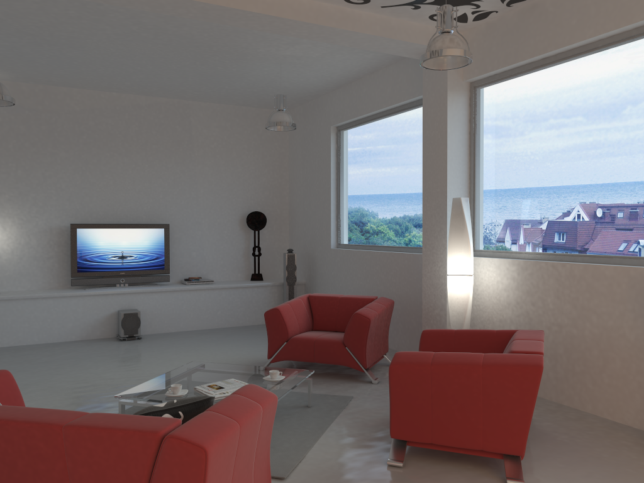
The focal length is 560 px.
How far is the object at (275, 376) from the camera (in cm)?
441.3
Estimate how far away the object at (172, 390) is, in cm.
401.6
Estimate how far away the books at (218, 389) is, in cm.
411.4
